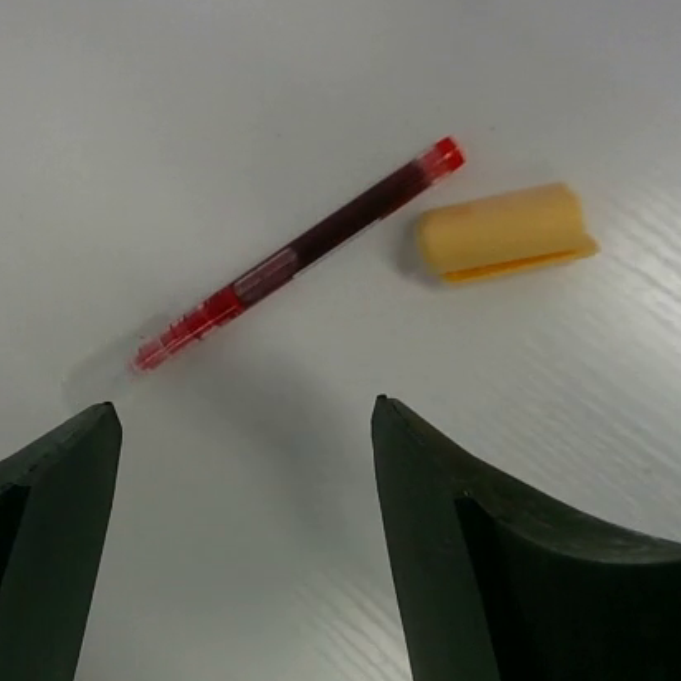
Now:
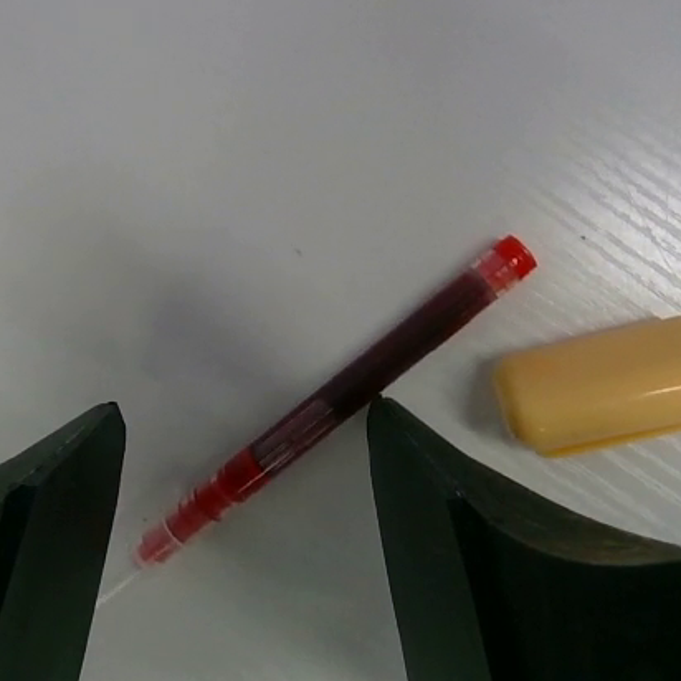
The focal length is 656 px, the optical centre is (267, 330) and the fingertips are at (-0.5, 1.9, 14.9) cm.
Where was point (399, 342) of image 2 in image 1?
[357, 209]
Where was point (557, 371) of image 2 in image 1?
[461, 222]
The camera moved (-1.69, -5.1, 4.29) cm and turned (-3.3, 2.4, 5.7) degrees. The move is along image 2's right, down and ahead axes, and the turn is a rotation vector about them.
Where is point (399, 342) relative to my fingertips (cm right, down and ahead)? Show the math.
In image 1: (357, 209)
Lens distortion: small
Corrected for the turn = (357, 209) rotated by (3.3, -2.4, -5.7) degrees = (316, 163)
Disparity in y = 163 - 342 = -179 px
Pixels from centre = 163 - 330 = -167 px
Depth = (focal length * move down - pixels from centre * move ahead) / disparity = (656 * (-5.1) - (-167) * 4.29) / (-179) = (-3345.6 - (-716.43)) / (-179) = -2629.17 / (-179) = 14.7 cm
Right of the camera = (x - centre x) * depth / focal length = (399 - 267) * 14.7 / 656 = 3.0 cm
Down from the camera = (y - centre y) * depth / focal length = (342 - 330) * 14.7 / 656 = 0.3 cm
Offset = (right, down, depth) - fingertips = (3.0, 0.3, 14.7) - (-0.5, 1.9, 14.9) = (3.5, -1.6, -0.2) cm
Between the fingers? maybe
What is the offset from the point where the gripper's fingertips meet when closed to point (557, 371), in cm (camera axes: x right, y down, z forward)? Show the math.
In image 1: (461, 222)
Lens distortion: small
Corrected for the turn = (461, 222) rotated by (3.3, -2.4, -5.7) degrees = (420, 167)
Disparity in y = 167 - 371 = -204 px
Pixels from centre = 167 - 330 = -163 px
Depth = (focal length * move down - pixels from centre * move ahead) / disparity = (656 * (-5.1) - (-163) * 4.29) / (-204) = (-3345.6 - (-699.27)) / (-204) = -2646.33 / (-204) = 13.0 cm
Right of the camera = (x - centre x) * depth / focal length = (557 - 267) * 13.0 / 656 = 5.7 cm
Down from the camera = (y - centre y) * depth / focal length = (371 - 330) * 13.0 / 656 = 0.8 cm
Offset = (right, down, depth) - fingertips = (5.7, 0.8, 13.0) - (-0.5, 1.9, 14.9) = (6.2, -1.1, -1.9) cm
Between the fingers? no
